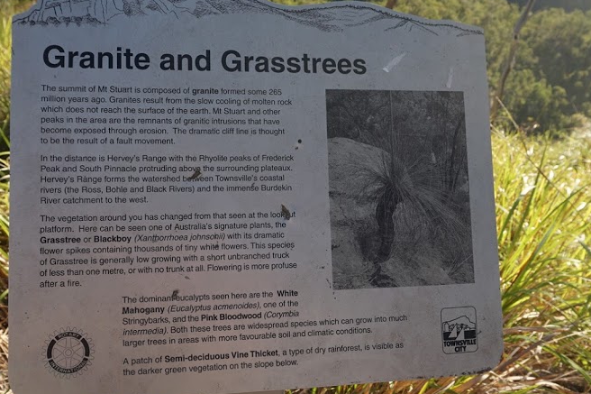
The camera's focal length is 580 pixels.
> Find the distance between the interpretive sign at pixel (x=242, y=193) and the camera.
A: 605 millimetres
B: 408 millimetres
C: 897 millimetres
A
